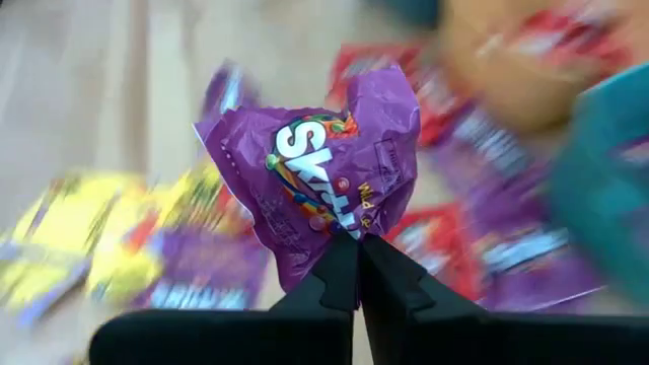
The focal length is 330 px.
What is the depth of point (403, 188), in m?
0.10
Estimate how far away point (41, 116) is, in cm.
30.6
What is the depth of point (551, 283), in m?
0.20
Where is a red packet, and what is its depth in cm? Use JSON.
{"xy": [427, 236], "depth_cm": 21.4}
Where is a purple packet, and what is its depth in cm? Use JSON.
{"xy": [316, 165], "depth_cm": 9.7}
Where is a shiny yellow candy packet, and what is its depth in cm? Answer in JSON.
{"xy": [42, 272], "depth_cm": 21.9}
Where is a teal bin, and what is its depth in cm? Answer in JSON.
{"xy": [598, 187], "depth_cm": 17.7}
